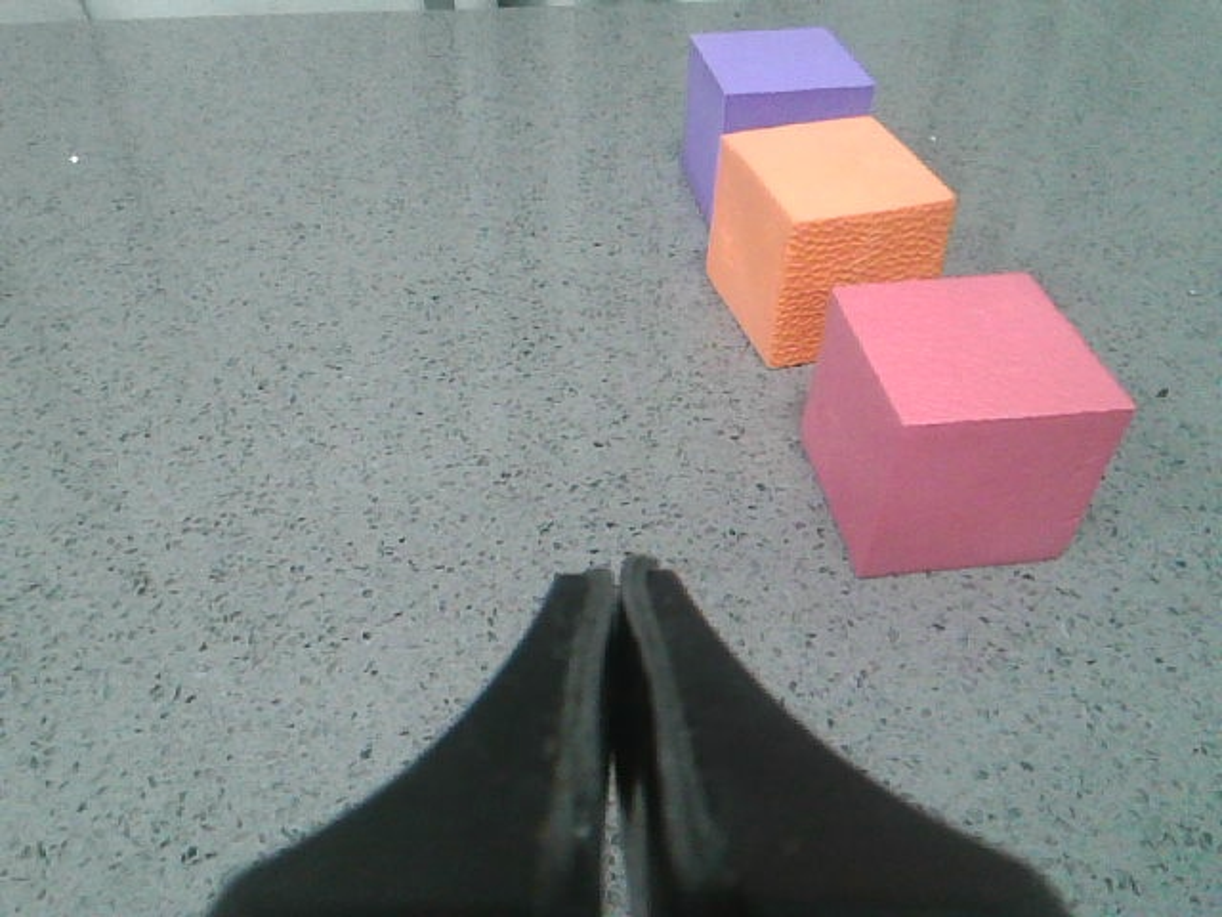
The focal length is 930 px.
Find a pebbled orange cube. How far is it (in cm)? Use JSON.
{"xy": [825, 205], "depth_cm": 29.7}
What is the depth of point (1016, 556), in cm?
26.5
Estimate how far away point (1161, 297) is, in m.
0.365
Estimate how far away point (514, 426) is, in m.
0.307
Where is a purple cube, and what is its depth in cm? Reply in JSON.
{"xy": [774, 77], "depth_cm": 37.1}
